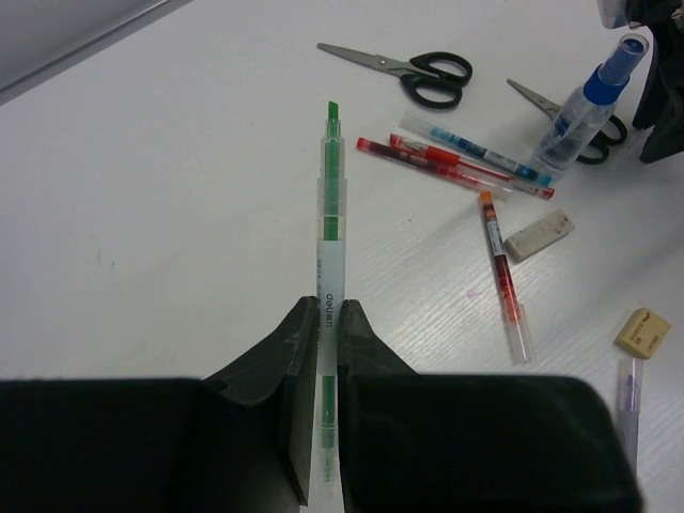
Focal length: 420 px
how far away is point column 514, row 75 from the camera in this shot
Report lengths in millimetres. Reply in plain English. About 396 mm.
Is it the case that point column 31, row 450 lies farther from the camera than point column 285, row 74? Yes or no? no
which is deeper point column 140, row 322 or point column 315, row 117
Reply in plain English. My answer is point column 315, row 117.
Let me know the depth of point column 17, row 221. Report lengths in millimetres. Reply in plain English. 375 mm, roughly.
